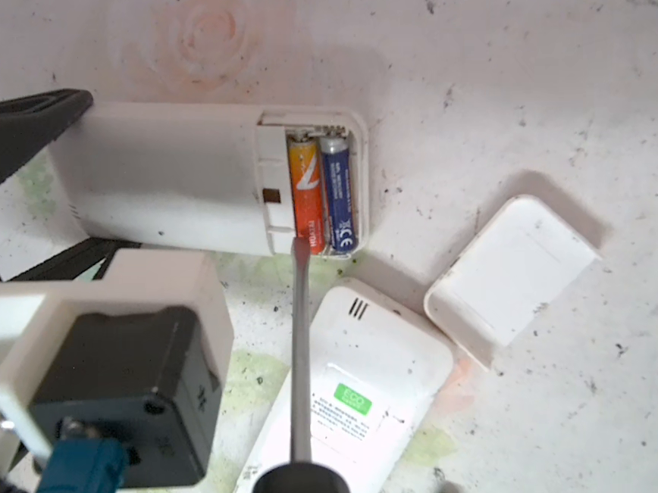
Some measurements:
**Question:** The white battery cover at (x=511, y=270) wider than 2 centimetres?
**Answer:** Yes

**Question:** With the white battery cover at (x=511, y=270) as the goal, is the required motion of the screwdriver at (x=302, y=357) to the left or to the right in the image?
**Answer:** Right

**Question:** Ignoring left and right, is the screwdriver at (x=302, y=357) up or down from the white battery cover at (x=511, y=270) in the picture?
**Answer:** Down

